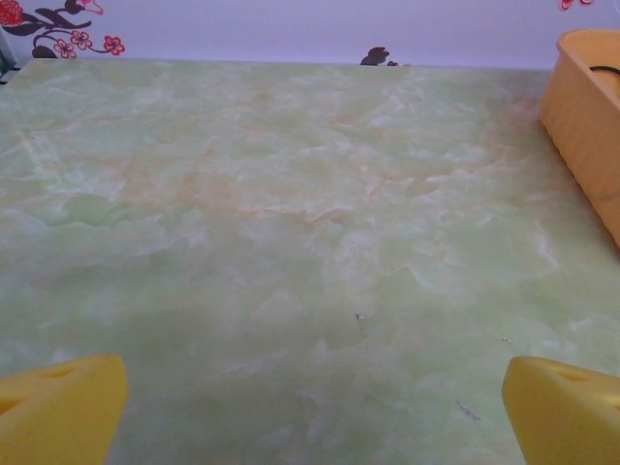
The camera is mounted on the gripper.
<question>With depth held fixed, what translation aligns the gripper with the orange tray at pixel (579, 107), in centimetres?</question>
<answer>18.3 cm to the right and 2.1 cm up should do it.</answer>
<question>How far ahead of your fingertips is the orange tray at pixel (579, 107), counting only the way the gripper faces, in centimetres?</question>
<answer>Approx. 20.6 cm.</answer>
